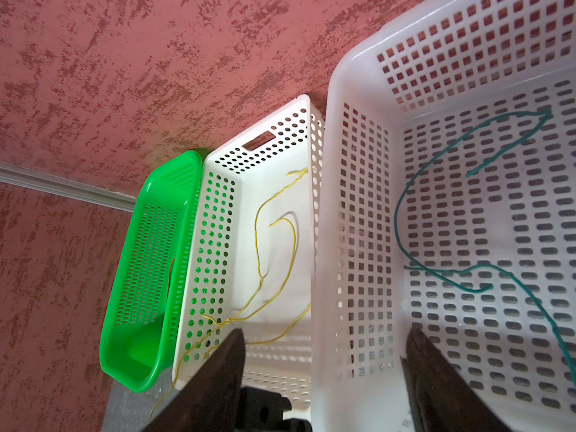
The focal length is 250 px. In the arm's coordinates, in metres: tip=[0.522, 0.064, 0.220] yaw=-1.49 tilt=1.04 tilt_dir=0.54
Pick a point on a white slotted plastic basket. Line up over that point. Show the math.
White slotted plastic basket: pixel (570, 213)
Where the gripper would land: (446, 333)
Error right in the picture ≈ 0.111 m
Error up in the picture ≈ 0.086 m
Picture right, in the arm's axes = (cos(yaw), sin(yaw)) = (cos(-1.49), sin(-1.49)) = (0.081, -0.997)
Picture up, in the arm's axes = (-sin(yaw), cos(yaw)) = (0.997, 0.081)
Move = error right × picture right + error up × picture up = 0.111 × (0.081, -0.997) + 0.086 × (0.997, 0.081) = (0.095, -0.104) m
Goal = tip + move = (0.522, 0.064) + (0.095, -0.104) = (0.617, -0.040) m
Length of the move = √(0.095² + (-0.104)²) = 0.141 m
Lined up before the move (within 0.02 m)? 0.141 ≥ 0.02, so no
